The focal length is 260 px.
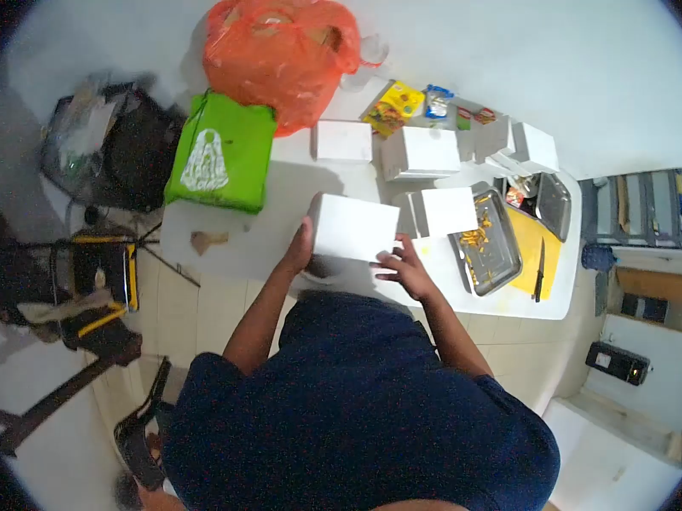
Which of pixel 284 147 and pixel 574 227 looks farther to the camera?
pixel 574 227

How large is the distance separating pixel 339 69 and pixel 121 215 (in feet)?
4.198

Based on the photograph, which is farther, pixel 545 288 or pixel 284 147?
pixel 545 288

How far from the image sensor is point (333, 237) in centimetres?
51.9

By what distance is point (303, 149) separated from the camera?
2.409ft

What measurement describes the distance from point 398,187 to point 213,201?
20.86 inches

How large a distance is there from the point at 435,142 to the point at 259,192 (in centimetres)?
48.9

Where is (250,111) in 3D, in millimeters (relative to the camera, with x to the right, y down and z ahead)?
(-248, -390, 606)

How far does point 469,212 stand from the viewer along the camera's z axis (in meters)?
0.679

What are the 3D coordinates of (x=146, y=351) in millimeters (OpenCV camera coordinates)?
(-1357, 665, 1357)

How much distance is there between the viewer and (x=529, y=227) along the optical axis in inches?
34.22

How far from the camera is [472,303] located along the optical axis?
793 millimetres

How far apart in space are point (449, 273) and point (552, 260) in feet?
1.996

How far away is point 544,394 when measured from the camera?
188.9 cm

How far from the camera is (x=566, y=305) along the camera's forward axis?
3.104 feet

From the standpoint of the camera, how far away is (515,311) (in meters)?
0.841

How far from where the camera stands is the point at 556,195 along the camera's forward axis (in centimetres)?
89.2

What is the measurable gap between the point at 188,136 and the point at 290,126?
0.290m

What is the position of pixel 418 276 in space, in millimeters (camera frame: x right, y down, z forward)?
(155, 42, 511)

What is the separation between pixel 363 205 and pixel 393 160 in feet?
0.882
